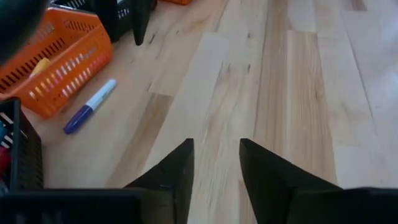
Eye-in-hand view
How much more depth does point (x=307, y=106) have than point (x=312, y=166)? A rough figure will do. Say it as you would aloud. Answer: four centimetres
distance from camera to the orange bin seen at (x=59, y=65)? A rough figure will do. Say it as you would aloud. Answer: twenty-two centimetres
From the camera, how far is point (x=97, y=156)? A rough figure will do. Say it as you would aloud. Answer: twenty centimetres
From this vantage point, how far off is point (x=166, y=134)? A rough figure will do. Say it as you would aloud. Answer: twenty-two centimetres
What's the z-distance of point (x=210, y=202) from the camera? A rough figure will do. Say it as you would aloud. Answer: seventeen centimetres
